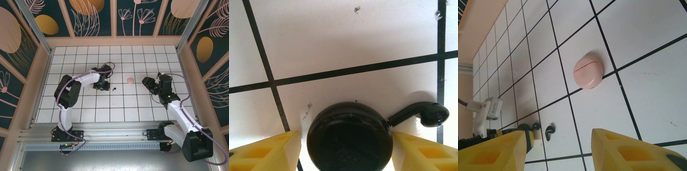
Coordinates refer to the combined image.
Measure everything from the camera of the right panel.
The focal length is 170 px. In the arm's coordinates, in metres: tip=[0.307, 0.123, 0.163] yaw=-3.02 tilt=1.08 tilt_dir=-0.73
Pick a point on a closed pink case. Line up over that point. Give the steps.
Closed pink case: pixel (588, 72)
Spot straight below the gripper: (667, 128)
Offset right in the image: about -0.082 m
Offset up in the image: about 0.078 m
Image right, in the arm's axes = (cos(yaw), sin(yaw)) = (cos(-3.02), sin(-3.02)) = (-0.993, -0.121)
Image up, in the arm's axes = (-sin(yaw), cos(yaw)) = (0.121, -0.993)
Move = offset right * image right + offset up * image up = -0.082 * (-0.993, -0.121) + 0.078 * (0.121, -0.993) = (0.091, -0.068) m
Target = tip + move = (0.307, 0.123) + (0.091, -0.068) = (0.398, 0.055) m
Length of the move = sqrt(0.091^2 + (-0.068)^2) = 0.114 m
Lined up already (within 0.02 m)? 0.114 >= 0.02, so no
